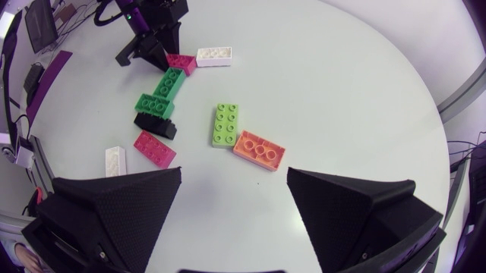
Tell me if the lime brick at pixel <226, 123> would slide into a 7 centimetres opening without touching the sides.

yes

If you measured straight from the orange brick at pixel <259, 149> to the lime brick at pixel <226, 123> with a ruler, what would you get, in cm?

5.6 centimetres

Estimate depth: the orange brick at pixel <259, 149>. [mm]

228 millimetres

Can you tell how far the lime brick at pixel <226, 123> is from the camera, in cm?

23.9 centimetres

